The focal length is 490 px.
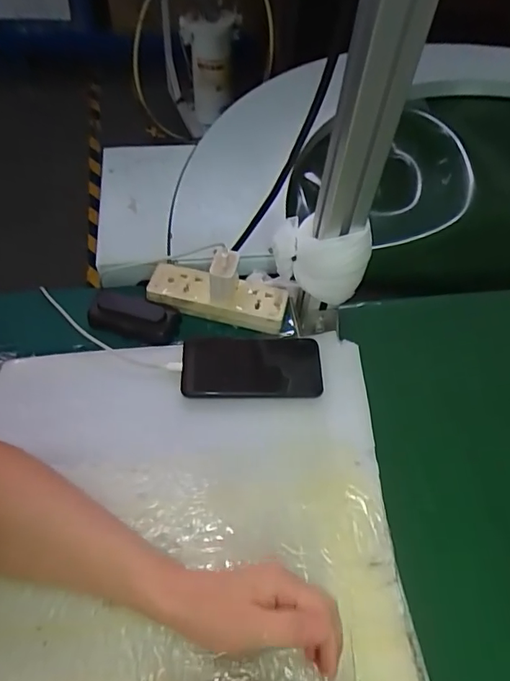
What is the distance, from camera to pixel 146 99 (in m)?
2.399

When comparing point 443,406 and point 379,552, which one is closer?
point 379,552

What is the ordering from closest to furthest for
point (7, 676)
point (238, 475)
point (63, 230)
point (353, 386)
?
point (7, 676)
point (238, 475)
point (353, 386)
point (63, 230)

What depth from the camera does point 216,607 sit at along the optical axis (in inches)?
13.93

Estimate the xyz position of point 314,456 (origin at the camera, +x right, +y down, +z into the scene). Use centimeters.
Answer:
(6.2, 12.1, 50.8)

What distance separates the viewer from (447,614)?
699 millimetres

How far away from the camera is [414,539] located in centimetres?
74.4

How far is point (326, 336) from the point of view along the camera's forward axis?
58.0cm

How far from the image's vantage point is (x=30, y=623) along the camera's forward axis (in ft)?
1.346

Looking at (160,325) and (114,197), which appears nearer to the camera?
(160,325)

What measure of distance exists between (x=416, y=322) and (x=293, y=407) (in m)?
0.253

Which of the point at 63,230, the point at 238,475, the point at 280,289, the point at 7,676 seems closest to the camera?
the point at 7,676

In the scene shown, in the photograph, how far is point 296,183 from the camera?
33.09 inches

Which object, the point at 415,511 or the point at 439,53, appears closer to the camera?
the point at 415,511

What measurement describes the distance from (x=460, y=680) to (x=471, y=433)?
0.331m

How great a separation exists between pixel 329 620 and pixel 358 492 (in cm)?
15.0

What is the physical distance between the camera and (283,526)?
0.467m

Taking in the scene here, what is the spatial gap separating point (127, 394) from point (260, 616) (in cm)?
27.0

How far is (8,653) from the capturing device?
1.301 ft

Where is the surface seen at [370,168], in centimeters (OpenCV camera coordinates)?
(10.0, -14.9, 42.2)

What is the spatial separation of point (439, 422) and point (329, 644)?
44.5 cm

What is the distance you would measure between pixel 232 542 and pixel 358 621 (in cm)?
12.9

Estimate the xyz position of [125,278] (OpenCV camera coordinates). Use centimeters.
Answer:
(-16.8, -8.0, 62.7)
